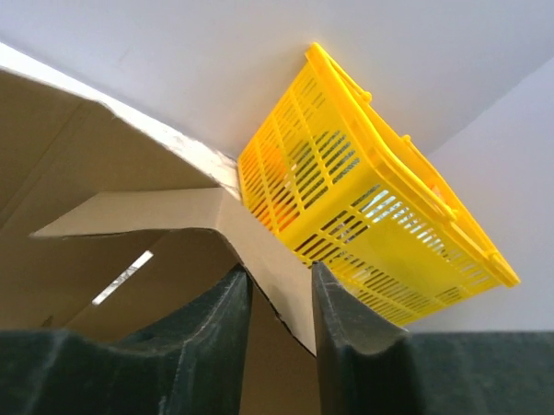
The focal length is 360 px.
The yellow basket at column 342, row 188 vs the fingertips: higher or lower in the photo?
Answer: higher
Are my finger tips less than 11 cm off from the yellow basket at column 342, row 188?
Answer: no
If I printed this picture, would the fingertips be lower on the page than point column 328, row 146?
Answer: yes
